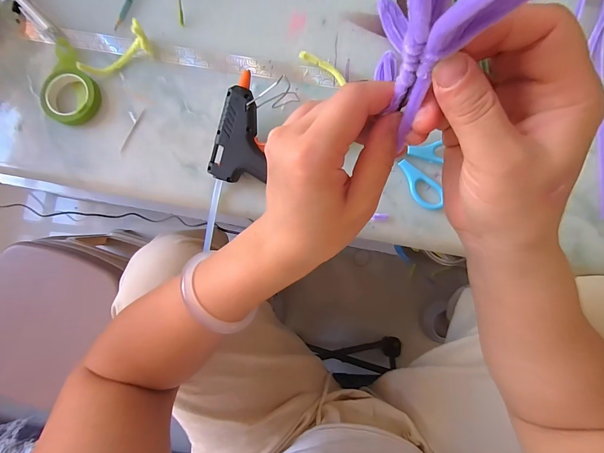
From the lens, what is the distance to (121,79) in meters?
0.357

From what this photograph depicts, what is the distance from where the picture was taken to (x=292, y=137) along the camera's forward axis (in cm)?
15.3

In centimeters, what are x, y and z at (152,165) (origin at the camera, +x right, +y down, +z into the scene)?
(-17.5, -7.1, 35.0)

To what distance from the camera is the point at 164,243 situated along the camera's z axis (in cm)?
34.4

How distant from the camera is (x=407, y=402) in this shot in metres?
0.442

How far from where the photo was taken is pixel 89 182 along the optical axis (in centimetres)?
35.7

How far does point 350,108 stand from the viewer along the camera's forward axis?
14.4cm

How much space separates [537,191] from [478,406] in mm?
361

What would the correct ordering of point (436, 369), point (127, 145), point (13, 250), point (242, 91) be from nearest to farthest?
point (242, 91) < point (127, 145) < point (436, 369) < point (13, 250)

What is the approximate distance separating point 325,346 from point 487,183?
704 millimetres

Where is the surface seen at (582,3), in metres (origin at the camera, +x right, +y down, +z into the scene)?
(0.310, -0.246, 0.330)

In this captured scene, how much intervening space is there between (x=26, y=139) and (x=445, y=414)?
62.5 cm

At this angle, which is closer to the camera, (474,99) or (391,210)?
(474,99)

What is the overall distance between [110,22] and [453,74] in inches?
16.45

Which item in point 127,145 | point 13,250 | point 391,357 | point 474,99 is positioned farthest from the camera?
point 391,357

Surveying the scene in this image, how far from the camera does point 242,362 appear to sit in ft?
1.229

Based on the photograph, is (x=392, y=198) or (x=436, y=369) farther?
(x=436, y=369)

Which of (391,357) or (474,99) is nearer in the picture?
(474,99)

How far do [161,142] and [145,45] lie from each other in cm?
11.1

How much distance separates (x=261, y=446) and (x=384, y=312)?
46.0 centimetres

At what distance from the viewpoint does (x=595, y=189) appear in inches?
12.66

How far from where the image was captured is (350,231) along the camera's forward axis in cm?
18.1

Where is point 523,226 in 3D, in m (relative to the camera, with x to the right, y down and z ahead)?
(0.108, 0.000, 0.145)
